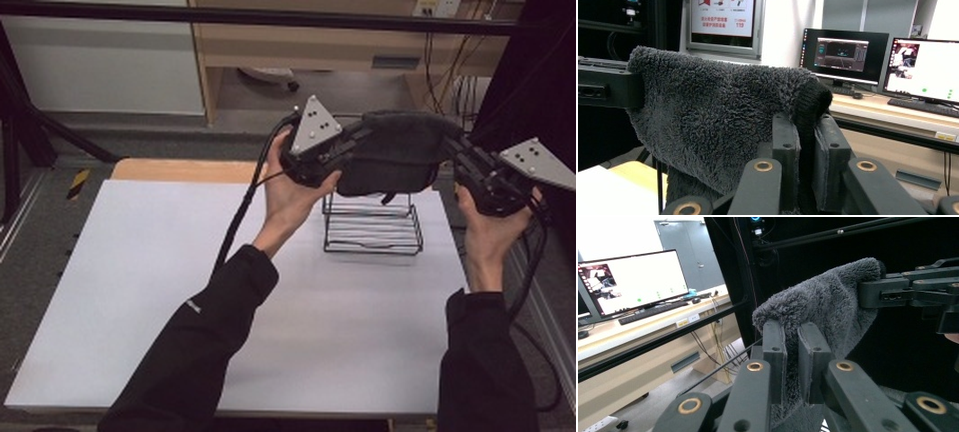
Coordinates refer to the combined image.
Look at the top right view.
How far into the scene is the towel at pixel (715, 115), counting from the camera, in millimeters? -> 127 millimeters
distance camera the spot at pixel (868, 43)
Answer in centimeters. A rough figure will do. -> 157 centimeters
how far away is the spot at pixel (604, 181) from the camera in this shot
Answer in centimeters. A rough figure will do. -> 60 centimeters
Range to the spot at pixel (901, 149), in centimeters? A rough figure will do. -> 122 centimeters
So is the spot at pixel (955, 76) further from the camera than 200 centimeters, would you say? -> No
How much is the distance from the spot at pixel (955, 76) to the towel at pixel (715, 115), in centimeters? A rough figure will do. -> 163 centimeters
